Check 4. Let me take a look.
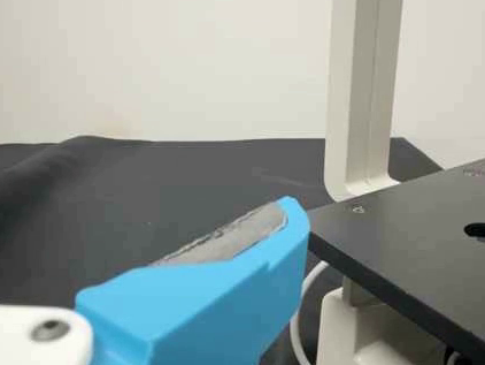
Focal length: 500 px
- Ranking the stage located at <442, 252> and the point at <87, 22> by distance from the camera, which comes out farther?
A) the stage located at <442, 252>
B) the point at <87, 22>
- B) the point at <87, 22>
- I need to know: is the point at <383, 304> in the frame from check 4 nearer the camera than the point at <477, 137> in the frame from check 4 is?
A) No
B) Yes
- B) Yes
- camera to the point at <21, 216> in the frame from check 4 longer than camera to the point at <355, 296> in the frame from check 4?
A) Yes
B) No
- A) Yes
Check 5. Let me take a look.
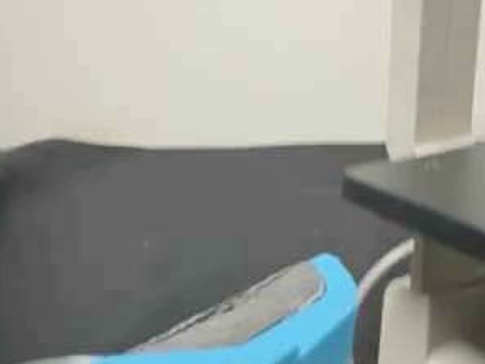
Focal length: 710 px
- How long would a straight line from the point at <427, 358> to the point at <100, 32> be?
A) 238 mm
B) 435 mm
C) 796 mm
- C) 796 mm
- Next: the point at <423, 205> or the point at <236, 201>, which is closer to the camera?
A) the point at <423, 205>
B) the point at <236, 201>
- A) the point at <423, 205>
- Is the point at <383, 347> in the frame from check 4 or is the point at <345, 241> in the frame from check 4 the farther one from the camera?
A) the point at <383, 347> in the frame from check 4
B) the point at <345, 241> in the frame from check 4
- A) the point at <383, 347> in the frame from check 4
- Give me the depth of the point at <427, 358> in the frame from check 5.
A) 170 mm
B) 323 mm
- B) 323 mm
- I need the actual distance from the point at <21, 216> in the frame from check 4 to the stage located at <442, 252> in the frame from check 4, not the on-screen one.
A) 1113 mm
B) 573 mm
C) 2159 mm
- B) 573 mm
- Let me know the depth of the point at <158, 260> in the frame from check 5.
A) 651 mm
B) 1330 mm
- A) 651 mm
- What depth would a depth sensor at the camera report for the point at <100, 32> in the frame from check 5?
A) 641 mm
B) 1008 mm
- B) 1008 mm
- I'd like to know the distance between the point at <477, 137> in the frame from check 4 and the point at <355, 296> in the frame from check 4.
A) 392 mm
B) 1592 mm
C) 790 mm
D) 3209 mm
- C) 790 mm
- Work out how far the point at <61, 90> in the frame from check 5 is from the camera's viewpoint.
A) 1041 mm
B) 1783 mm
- A) 1041 mm
